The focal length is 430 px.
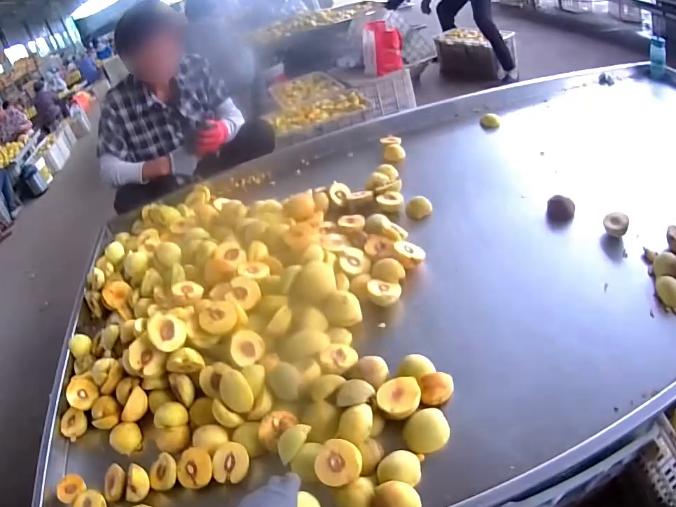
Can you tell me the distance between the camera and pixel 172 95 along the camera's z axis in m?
1.275

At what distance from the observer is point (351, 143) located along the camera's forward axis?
4.225 feet

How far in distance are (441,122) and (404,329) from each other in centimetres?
80.3

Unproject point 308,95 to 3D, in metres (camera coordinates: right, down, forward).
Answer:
(-0.143, -0.876, 2.275)

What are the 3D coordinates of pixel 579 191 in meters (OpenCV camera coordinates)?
(0.580, -0.156, 0.908)

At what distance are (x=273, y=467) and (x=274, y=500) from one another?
0.541 ft

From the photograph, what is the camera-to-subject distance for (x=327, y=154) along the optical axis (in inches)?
50.05

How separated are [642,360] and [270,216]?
0.808 meters

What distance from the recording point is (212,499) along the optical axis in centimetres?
54.5

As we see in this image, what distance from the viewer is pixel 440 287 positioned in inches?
31.00

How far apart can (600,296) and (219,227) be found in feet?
2.649

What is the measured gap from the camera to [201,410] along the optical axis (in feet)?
2.058

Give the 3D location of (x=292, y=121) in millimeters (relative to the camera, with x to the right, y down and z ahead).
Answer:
(-200, -615, 1942)

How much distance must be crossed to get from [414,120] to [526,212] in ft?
1.861

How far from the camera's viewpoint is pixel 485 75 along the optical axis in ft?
8.590

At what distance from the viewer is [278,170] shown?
4.158ft

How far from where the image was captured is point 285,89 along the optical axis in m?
2.428
